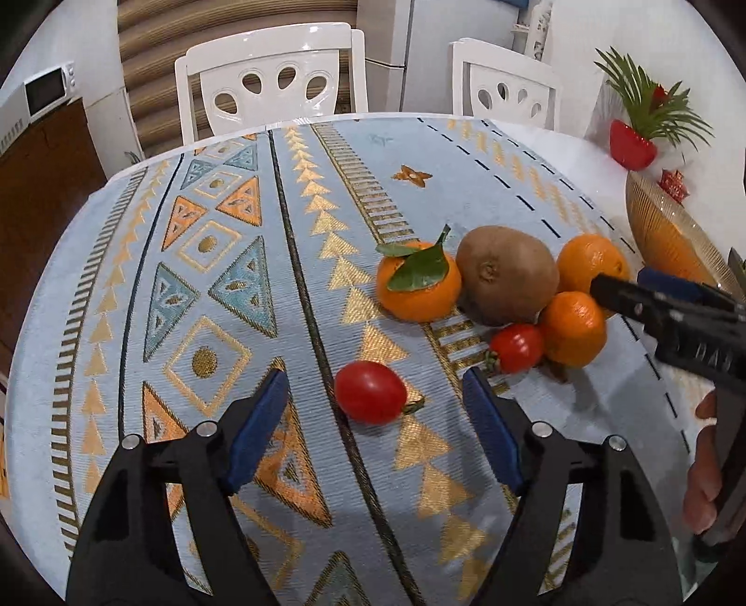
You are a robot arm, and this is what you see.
Turn the image upside down: which of the tomato at (371,394) or the kiwi would now appear lower?
A) the kiwi
B) the tomato
A) the kiwi
After a horizontal flip of the picture, which one should I tell a viewer is the leftmost, the kiwi or the tomato at (371,394)?
A) the kiwi
B) the tomato
A) the kiwi
If x-coordinates increased from the right edge toward the left edge, would the kiwi have a lower x-coordinate than the tomato at (371,394)?
A) no
B) yes
B) yes
Is a small leftward camera yaw a good way to centre the orange fruit at (573,322)?
A) yes
B) no
B) no
